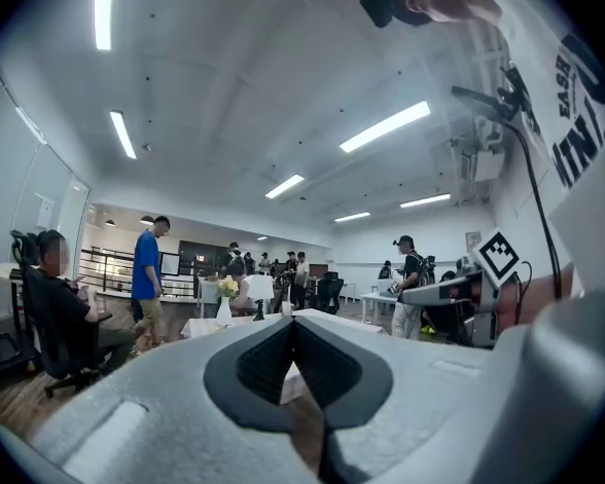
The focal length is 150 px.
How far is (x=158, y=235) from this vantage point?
1.481 meters

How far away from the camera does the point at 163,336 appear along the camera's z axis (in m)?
1.549

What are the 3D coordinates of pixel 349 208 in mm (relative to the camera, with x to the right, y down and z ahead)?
(1653, -1197, 5313)

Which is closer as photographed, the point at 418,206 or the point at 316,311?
the point at 316,311

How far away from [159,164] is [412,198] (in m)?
7.075

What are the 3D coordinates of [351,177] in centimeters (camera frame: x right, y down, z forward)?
(126.0, -166.0, 374.0)

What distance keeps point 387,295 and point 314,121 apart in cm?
333.5

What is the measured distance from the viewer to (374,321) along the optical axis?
2.943 meters

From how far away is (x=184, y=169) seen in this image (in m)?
3.235

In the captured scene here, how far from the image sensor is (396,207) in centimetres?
457.5

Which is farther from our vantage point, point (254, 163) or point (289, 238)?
point (289, 238)

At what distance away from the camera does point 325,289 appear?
2.829 m

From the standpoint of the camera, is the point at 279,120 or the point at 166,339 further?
the point at 279,120

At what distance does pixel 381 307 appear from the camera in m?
3.884

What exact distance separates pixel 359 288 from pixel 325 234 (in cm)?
252.0

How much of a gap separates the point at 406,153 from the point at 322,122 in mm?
1863

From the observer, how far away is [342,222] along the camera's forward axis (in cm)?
645.7

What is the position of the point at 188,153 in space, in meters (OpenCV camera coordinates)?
(-2.726, -2.156, 2.922)

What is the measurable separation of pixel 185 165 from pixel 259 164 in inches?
80.21

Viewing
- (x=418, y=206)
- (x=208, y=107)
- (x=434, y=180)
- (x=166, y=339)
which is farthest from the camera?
(x=418, y=206)

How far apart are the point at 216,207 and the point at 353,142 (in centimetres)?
362.3

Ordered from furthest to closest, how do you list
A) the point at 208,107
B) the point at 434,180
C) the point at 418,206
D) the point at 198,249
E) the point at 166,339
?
the point at 198,249, the point at 418,206, the point at 434,180, the point at 208,107, the point at 166,339

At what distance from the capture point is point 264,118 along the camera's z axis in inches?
92.42
